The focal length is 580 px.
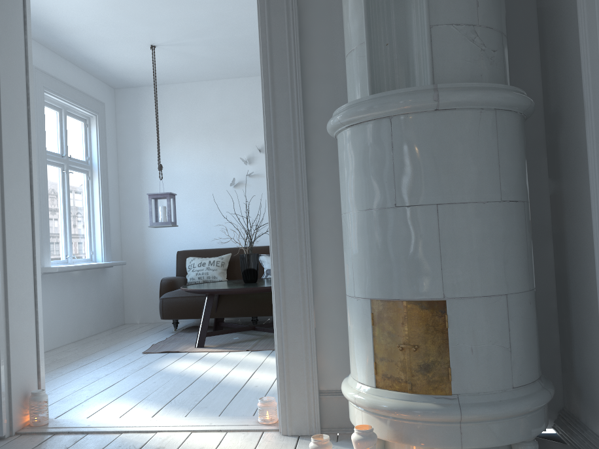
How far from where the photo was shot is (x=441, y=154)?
76.4 inches

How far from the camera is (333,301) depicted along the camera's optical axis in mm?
2598

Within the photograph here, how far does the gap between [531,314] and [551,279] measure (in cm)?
54

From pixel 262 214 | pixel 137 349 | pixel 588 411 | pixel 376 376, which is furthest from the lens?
pixel 262 214

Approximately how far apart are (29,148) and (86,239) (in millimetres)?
3283

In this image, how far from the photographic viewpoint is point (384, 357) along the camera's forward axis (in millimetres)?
2029

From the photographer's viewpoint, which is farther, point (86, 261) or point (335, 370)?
point (86, 261)

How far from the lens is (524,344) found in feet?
6.53

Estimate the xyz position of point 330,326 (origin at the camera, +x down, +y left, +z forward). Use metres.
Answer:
(0.46, -0.14, 2.60)

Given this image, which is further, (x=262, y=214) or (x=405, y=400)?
(x=262, y=214)

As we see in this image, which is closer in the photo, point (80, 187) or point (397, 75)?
point (397, 75)

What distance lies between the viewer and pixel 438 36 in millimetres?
2008

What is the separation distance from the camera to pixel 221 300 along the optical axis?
570 cm

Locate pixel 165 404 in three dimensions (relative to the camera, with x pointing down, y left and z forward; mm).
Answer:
(986, 731, 3152)

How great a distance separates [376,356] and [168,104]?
5458 millimetres

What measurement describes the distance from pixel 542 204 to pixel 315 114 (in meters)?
1.06

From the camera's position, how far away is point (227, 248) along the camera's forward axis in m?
6.50

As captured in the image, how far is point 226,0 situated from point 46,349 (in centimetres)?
339

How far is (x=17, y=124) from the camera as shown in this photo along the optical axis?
291cm

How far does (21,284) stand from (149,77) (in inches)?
164

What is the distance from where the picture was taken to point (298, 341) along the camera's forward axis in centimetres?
256

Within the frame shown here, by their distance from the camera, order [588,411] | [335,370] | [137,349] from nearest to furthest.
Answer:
[588,411] → [335,370] → [137,349]

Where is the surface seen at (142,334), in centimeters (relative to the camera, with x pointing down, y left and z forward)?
(112, 160, 589)
